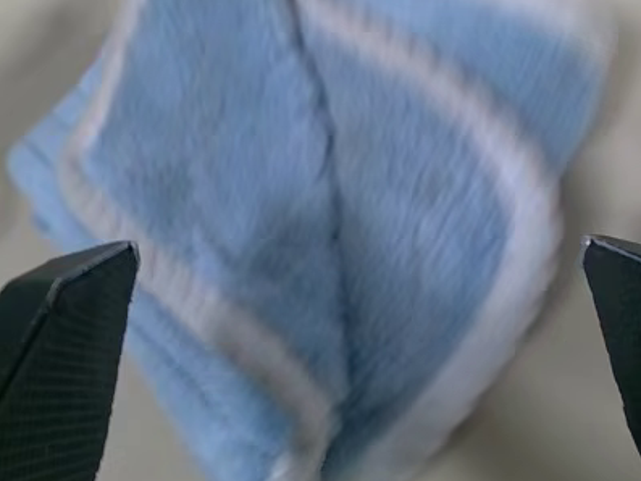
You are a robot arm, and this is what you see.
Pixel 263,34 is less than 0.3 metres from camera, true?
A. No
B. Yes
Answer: B
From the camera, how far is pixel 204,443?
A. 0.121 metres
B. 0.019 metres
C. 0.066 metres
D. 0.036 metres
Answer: A
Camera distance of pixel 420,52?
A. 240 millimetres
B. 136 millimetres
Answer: B
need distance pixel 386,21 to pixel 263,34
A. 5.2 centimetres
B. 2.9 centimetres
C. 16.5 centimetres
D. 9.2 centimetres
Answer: B
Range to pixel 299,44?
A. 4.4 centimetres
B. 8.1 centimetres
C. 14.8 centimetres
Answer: C
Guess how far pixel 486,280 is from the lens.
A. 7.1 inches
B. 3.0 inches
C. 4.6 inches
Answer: C
